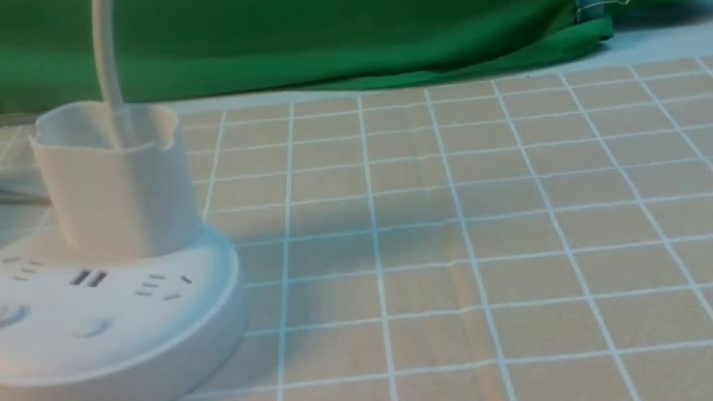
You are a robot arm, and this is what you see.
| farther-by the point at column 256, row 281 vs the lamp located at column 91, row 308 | 0.060 metres |
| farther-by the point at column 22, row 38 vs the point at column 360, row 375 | 0.244 metres |
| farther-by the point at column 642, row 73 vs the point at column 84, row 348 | 0.249 metres |
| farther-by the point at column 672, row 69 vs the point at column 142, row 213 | 0.208 metres |
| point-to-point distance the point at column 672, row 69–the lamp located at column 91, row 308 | 0.426 metres |
